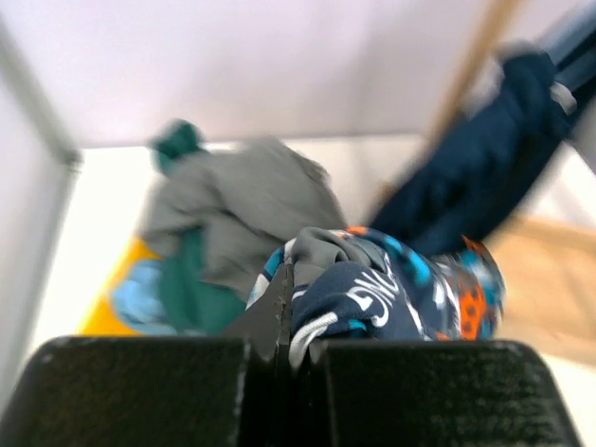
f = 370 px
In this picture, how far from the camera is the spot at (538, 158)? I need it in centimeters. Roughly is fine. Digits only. 28
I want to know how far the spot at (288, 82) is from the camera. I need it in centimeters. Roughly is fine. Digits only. 69
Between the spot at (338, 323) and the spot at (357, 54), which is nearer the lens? spot at (338, 323)
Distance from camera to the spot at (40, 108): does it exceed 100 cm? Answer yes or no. No.
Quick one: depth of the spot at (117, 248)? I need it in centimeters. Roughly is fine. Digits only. 63
